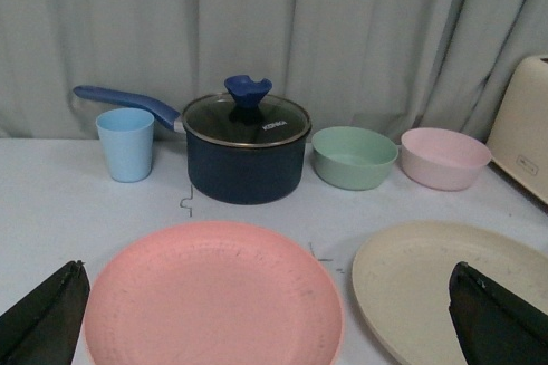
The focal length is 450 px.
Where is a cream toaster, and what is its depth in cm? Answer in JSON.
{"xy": [532, 137], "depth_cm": 58.2}
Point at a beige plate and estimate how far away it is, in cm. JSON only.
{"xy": [403, 266], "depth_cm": 46.6}
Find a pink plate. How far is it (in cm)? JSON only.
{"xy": [214, 316], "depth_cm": 41.6}
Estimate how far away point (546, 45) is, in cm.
60.2
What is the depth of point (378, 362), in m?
0.376
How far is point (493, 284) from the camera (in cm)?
8.9
